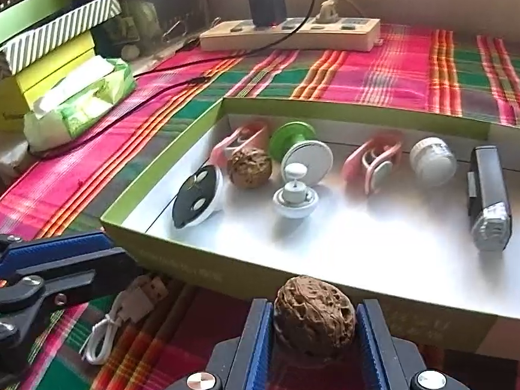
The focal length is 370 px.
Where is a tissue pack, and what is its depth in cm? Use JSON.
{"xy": [81, 103], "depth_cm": 33.2}
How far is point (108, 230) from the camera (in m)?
0.184
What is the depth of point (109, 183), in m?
0.276
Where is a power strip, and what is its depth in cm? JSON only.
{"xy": [343, 37], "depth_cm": 41.5}
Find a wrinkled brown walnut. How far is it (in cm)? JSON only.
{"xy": [314, 324], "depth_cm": 10.7}
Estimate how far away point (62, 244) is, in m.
0.135
